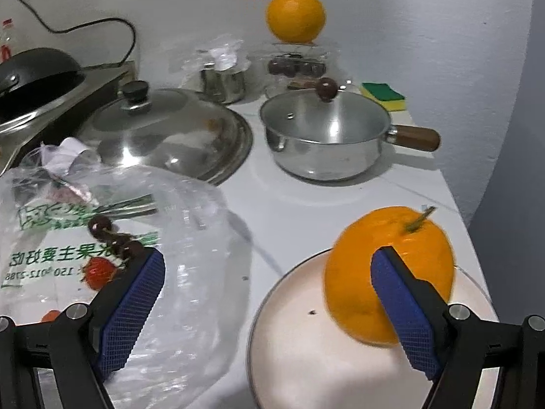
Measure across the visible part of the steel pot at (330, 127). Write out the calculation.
Real span ≈ 11.2 cm
Edges: (335, 83), (363, 171)
Apparent span = √((363 − 335)² + (171 − 83)²) = 92 px
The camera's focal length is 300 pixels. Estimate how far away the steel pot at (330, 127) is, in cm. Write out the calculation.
Distance = focal length × real span ÷ apparent span = 300 × 11.2 ÷ 92 = 36.5 cm
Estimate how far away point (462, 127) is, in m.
0.614
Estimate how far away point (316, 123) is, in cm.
39.8
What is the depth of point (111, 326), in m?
0.068
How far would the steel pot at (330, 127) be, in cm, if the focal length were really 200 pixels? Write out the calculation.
Distance = focal length × real span ÷ apparent span = 200 × 11.2 ÷ 92 = 24.3 cm
